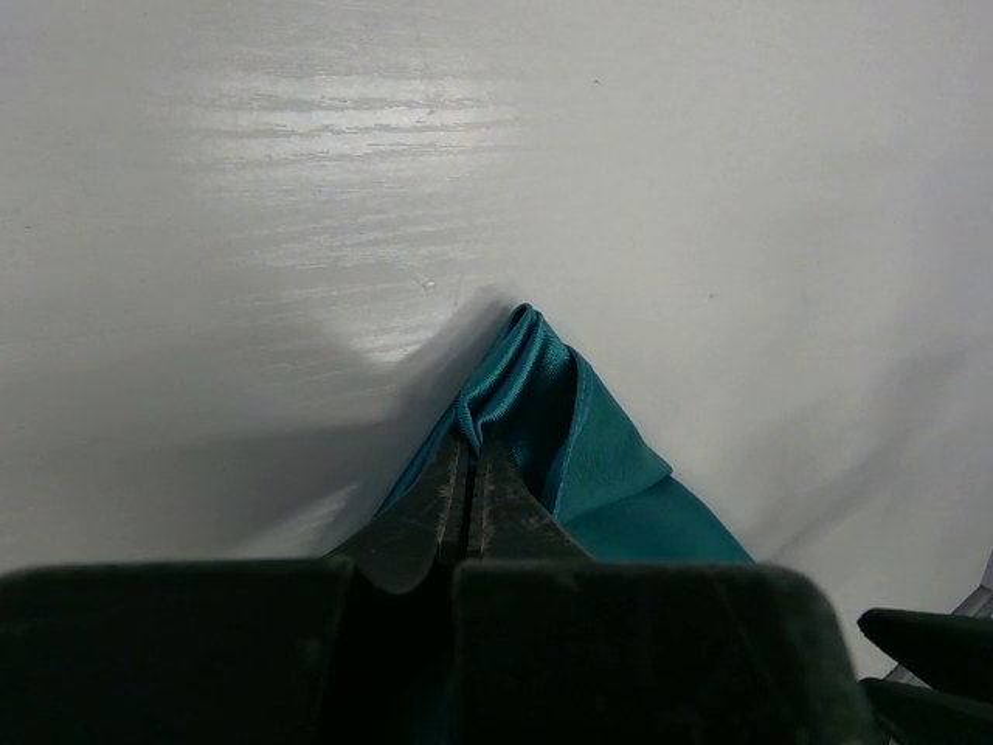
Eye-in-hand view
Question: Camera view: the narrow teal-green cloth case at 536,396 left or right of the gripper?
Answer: Right.

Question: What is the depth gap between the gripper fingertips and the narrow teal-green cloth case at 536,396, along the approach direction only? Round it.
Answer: About 2 centimeters.

